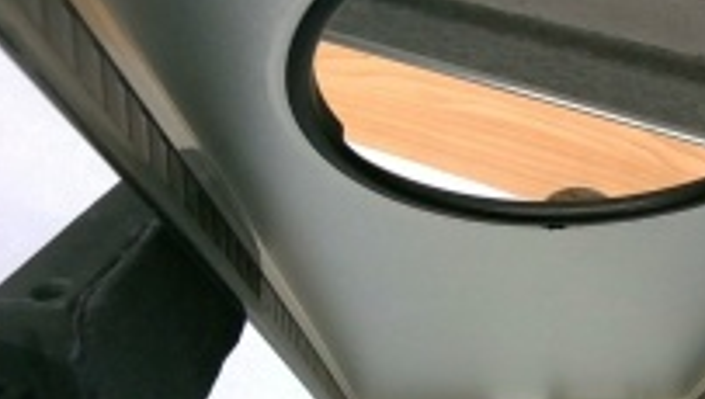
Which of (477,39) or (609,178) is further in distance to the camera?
(477,39)

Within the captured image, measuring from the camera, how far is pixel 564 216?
75mm

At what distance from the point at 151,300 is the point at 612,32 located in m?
1.51

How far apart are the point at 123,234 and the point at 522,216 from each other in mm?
39

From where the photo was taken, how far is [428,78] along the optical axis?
0.50 metres

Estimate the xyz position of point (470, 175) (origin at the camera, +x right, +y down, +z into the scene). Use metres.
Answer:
(0.070, -0.014, 0.441)

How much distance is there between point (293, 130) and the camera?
0.07 m

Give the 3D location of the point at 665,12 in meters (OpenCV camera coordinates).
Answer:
(0.647, -0.388, 1.464)

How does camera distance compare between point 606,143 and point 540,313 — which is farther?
point 606,143

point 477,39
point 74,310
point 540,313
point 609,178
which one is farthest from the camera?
point 477,39

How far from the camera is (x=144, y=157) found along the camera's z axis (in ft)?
0.21

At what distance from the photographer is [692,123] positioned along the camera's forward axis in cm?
126.7

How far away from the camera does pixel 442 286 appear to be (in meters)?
0.09

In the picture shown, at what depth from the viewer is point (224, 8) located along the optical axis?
0.05 meters

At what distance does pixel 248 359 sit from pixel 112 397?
11.40 inches

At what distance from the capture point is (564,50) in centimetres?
142.7

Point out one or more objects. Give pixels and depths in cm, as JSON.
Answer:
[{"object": "unmarked phone case", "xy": [536, 286], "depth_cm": 8.9}]
